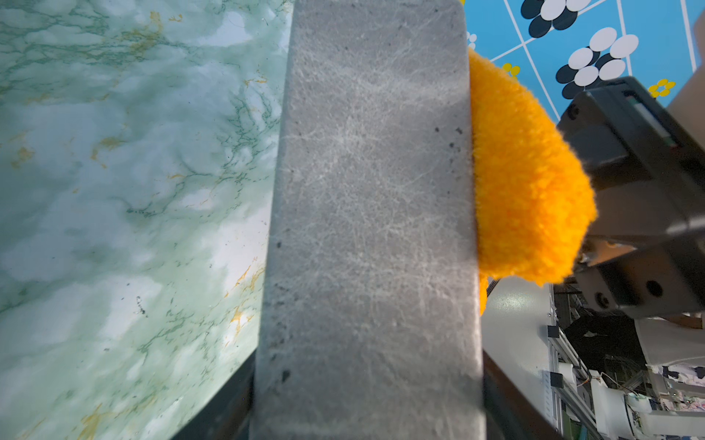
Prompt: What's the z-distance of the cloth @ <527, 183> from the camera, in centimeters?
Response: 6.4 cm

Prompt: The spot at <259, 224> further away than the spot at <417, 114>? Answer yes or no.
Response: yes

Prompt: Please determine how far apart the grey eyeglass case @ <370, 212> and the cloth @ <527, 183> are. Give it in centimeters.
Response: 4.2 cm

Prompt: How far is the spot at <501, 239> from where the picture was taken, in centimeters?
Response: 6.9 cm

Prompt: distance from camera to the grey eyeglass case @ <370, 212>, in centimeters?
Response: 7.5 cm

